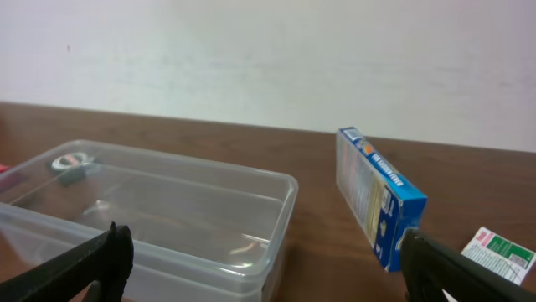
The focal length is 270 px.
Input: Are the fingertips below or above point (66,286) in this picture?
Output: above
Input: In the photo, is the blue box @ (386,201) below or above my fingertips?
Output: above
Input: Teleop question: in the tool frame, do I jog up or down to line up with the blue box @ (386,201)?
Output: down
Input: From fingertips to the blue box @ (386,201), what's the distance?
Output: 218 millimetres
